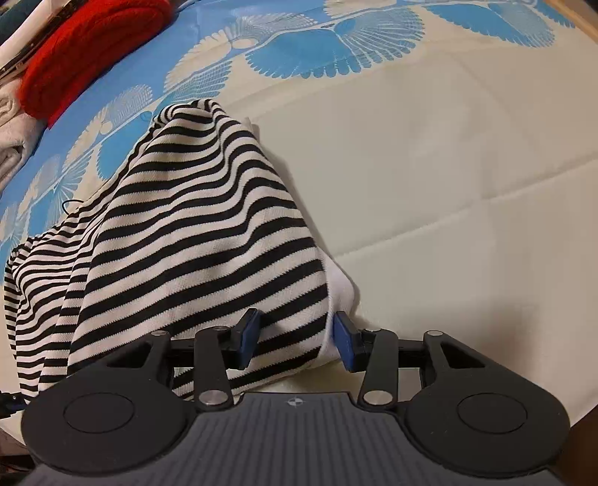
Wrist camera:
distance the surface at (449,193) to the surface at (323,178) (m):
0.104
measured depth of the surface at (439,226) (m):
0.185
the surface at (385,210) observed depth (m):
0.203
